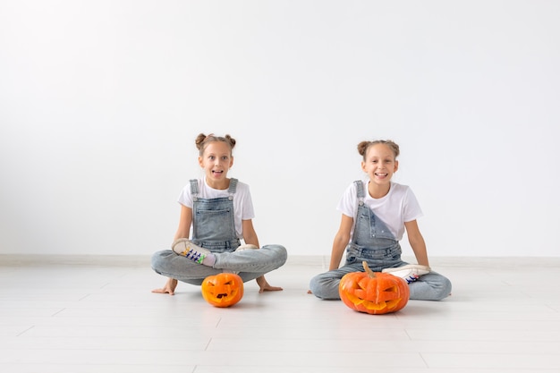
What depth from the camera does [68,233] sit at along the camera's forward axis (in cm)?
370

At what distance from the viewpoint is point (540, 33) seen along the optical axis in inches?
142

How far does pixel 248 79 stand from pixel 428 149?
1028 mm

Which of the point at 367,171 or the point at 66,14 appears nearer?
the point at 367,171

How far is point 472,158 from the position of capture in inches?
143

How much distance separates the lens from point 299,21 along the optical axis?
11.9ft

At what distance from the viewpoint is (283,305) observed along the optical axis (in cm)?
238

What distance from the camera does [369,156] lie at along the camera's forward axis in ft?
8.66

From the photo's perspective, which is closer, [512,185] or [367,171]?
[367,171]

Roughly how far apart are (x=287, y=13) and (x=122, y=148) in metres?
1.14

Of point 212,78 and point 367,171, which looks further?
point 212,78

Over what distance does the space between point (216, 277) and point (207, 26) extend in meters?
1.76

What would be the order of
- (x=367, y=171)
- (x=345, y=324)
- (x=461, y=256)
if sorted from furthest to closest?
(x=461, y=256) → (x=367, y=171) → (x=345, y=324)

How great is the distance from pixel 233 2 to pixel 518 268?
2055mm

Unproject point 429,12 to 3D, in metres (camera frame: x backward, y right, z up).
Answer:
(-3.61, 0.79, 0.92)

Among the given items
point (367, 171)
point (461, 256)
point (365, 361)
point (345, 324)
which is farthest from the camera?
point (461, 256)

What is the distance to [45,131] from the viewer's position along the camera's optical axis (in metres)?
3.70

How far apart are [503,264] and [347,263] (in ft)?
4.23

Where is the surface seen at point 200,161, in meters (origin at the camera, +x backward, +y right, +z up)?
(-2.72, -0.31, 0.10)

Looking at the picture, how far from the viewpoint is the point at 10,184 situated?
3.72m

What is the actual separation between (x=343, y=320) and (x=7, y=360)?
97 cm

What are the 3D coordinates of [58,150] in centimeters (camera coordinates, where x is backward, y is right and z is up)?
(-371, -120, 19)

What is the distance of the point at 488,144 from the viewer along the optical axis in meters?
3.62
